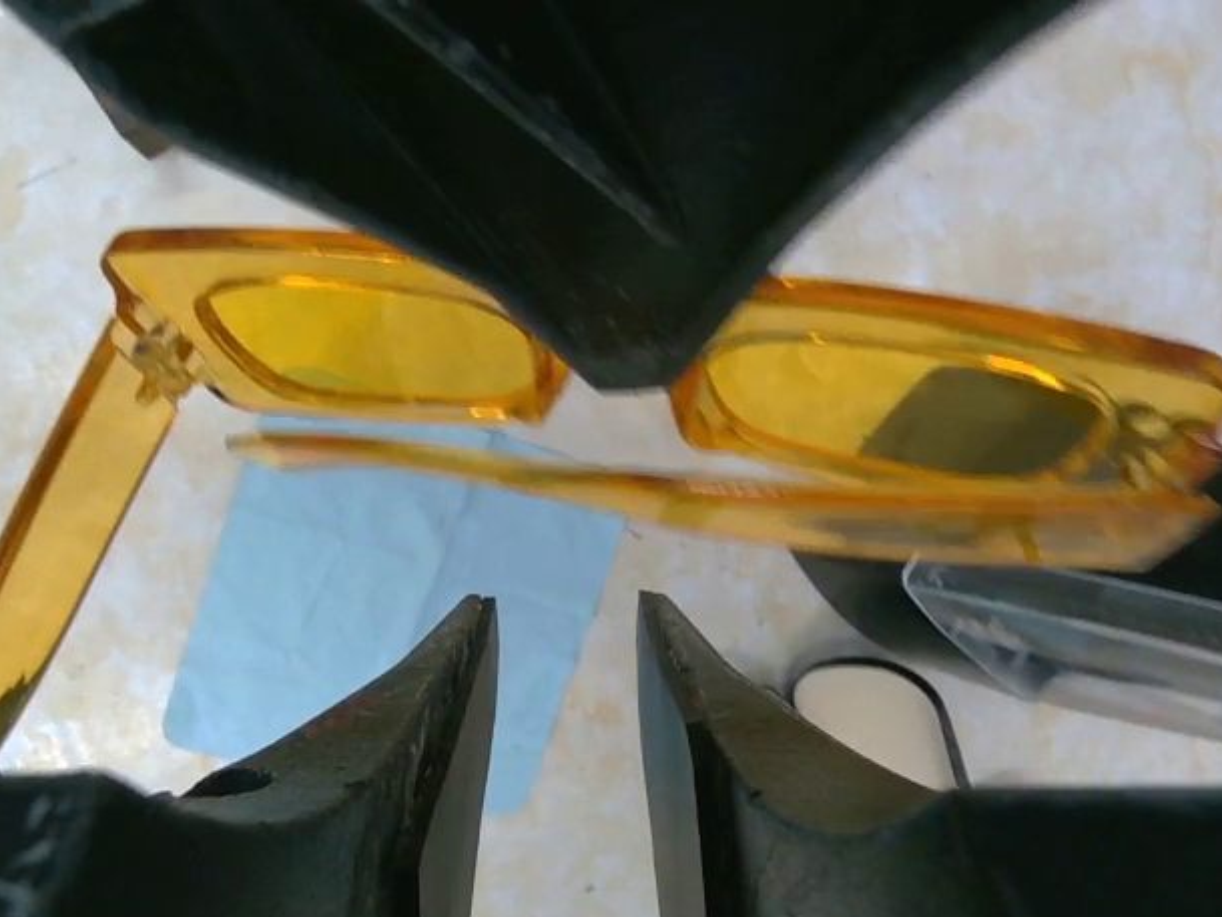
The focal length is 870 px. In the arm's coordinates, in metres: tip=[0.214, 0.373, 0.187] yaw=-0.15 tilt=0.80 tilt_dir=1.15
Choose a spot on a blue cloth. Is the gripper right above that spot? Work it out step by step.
Blue cloth: pixel (356, 546)
Spot straight below the gripper: (448, 493)
Gap right in the picture ≈ -0.033 m
Gap up in the picture ≈ -0.018 m
Picture right, in the arm's axes = (cos(yaw), sin(yaw)) = (cos(-0.15), sin(-0.15)) = (0.989, -0.149)
Picture up, in the arm's axes = (-sin(yaw), cos(yaw)) = (0.149, 0.989)
Move = gap right · picture right + gap up · picture up = -0.033 · (0.989, -0.149) + (-0.018) · (0.149, 0.989) = (-0.035, -0.013) m
Goal = tip + move = (0.214, 0.373) + (-0.035, -0.013) = (0.179, 0.360) m
Distance to move = √((-0.035)² + (-0.013)²) = 0.037 m
Lined up (within 0.02 m)? 0.037 ≥ 0.02, so no
